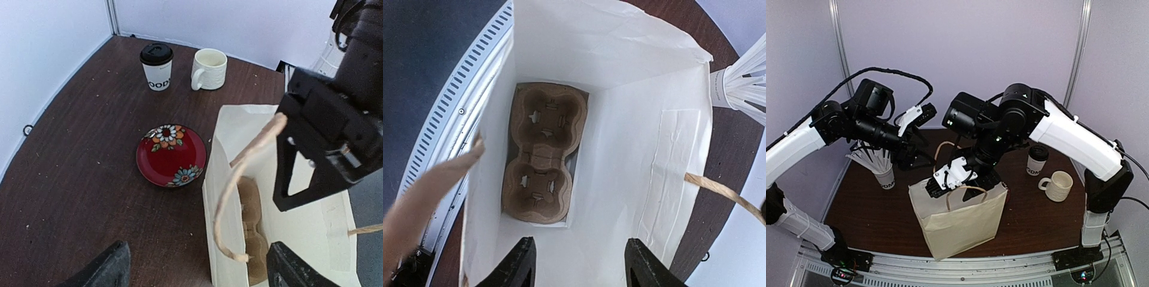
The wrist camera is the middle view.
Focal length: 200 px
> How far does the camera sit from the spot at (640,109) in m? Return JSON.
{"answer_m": 0.167}
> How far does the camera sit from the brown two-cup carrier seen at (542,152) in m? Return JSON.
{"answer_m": 0.297}
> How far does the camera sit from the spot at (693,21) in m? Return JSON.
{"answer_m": 0.393}
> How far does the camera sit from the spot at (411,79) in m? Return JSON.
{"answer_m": 0.262}
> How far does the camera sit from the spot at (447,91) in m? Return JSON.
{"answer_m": 0.285}
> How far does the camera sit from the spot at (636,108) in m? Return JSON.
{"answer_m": 0.172}
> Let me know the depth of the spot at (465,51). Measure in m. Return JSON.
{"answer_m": 0.284}
